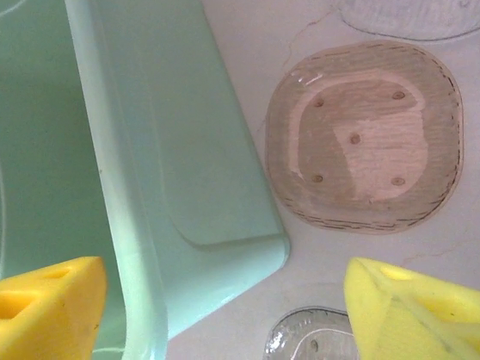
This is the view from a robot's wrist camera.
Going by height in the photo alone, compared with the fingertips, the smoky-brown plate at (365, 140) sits higher.
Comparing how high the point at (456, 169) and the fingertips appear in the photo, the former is higher.
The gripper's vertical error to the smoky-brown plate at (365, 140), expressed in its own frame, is 40 mm down.
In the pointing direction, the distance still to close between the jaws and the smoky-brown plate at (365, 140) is 178 mm.
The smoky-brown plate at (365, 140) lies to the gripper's right.
